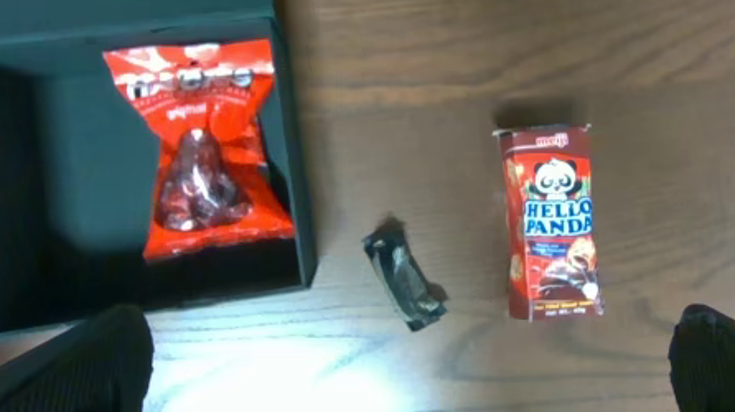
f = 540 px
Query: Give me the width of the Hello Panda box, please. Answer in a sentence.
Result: The true width of the Hello Panda box is 0.063 meters.
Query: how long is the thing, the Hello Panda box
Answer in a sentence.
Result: The real-world length of the Hello Panda box comes to approximately 0.139 meters.
